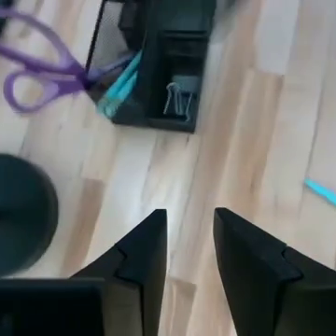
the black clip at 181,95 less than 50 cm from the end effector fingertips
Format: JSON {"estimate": true}
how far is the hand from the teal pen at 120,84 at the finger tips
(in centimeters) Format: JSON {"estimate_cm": 21.1}
